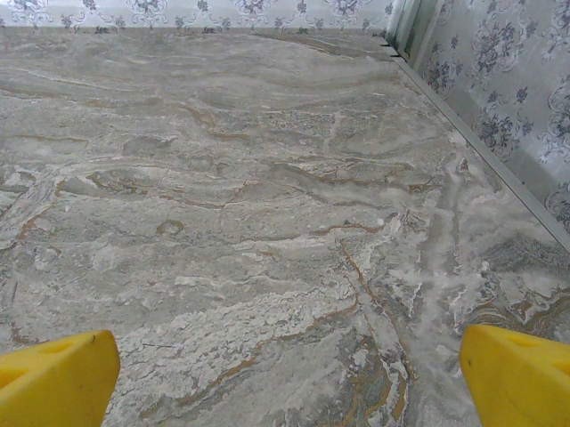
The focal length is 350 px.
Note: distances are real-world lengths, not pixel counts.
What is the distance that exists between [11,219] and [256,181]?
0.454 ft

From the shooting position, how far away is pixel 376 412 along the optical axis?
14.3cm

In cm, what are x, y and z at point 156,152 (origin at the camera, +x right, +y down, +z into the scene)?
(-8.8, -4.2, 23.6)

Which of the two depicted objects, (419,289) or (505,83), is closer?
(419,289)

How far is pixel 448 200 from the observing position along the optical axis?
0.233 m

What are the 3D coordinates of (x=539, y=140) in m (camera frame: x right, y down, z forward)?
(0.230, -0.066, 0.313)

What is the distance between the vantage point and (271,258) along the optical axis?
188 mm

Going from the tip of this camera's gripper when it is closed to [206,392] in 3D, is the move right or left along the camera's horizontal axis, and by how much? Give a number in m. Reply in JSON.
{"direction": "left", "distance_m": 0.034}

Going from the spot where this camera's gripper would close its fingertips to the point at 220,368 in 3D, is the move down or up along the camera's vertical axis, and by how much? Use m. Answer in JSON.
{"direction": "down", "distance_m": 0.031}

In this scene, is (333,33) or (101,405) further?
(333,33)

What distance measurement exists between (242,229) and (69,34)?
11.84 inches

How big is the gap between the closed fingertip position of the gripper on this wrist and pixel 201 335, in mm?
77

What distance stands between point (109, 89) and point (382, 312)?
26.8 centimetres

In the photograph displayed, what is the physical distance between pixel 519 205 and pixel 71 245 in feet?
0.913

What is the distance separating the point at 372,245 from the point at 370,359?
0.217 feet

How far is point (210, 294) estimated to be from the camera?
17.1cm

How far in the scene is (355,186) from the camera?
0.233 metres

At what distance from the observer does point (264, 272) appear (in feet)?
0.597

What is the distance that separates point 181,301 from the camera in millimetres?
167

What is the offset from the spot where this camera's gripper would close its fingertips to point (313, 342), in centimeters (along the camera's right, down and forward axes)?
(1.2, 2.4, 6.7)

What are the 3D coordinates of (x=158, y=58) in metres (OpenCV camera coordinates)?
(-0.120, -0.147, 0.325)

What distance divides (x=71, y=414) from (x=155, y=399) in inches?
2.73

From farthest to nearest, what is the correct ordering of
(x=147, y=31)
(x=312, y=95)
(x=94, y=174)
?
1. (x=147, y=31)
2. (x=312, y=95)
3. (x=94, y=174)

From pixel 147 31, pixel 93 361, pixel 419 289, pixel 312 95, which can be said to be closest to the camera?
pixel 93 361

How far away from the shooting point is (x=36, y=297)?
16.1cm

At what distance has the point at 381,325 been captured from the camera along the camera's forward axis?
16.8 cm

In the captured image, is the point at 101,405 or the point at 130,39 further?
the point at 130,39
